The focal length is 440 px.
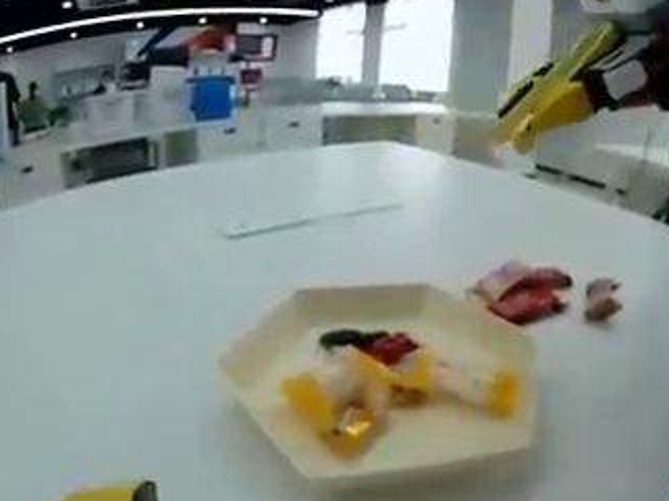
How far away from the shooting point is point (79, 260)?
1.721 ft

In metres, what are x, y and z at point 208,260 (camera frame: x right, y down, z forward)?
(-0.150, 0.010, 0.508)

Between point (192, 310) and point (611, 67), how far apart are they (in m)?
0.406

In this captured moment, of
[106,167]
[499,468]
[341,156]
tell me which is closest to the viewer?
[499,468]

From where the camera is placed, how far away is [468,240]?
568 mm

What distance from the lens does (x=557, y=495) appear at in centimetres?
19.1

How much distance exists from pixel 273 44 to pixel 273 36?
0.119 meters

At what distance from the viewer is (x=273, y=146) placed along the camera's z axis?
262.7 cm

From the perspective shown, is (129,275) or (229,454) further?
(129,275)

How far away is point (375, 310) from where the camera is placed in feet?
1.197

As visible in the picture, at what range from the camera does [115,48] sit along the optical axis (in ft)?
19.925

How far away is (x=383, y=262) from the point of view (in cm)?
49.4

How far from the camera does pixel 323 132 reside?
3067 millimetres

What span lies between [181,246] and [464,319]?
379 mm

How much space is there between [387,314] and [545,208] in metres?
0.518

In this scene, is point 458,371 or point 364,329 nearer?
point 458,371

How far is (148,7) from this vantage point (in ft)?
18.415

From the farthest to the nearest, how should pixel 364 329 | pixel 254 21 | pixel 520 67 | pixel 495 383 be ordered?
pixel 254 21
pixel 520 67
pixel 364 329
pixel 495 383

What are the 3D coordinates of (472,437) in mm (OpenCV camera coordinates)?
(80, 111, 235)

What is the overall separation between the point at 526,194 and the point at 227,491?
80.8 cm

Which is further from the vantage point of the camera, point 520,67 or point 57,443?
point 520,67

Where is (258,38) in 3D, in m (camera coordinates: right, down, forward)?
(-1.046, -2.691, 5.101)

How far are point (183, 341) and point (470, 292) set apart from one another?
27.6 cm
